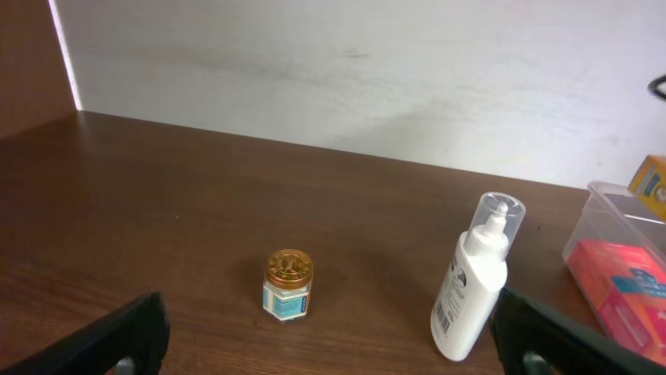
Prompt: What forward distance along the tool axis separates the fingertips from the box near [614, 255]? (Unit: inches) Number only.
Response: 8.0

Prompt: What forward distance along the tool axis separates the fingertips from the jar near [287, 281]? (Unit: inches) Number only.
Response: 5.4

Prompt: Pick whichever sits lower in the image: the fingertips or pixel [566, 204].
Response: The fingertips

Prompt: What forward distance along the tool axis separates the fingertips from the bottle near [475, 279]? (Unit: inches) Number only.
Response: 4.3

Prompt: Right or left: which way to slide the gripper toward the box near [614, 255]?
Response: right

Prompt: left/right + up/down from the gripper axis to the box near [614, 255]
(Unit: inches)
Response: 11.1 right, then 5.4 down

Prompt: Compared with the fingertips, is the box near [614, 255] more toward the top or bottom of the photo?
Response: Top

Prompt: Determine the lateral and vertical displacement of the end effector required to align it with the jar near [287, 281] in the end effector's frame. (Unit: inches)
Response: 1.4 left, then 4.4 down

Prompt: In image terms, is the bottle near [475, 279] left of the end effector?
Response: No

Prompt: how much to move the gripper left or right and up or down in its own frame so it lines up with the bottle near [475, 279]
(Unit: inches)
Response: 3.8 right, then 3.4 down

